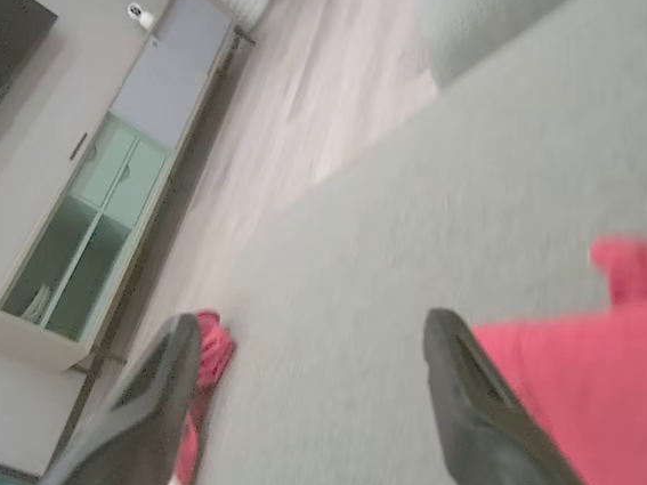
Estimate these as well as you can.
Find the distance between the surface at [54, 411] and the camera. around 2.17 m
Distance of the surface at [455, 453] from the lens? around 0.08 m
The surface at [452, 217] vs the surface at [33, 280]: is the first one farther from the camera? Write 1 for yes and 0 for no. 0
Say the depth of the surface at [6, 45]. around 2.52 m
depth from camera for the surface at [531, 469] around 0.07 m
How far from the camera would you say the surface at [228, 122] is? around 2.73 m
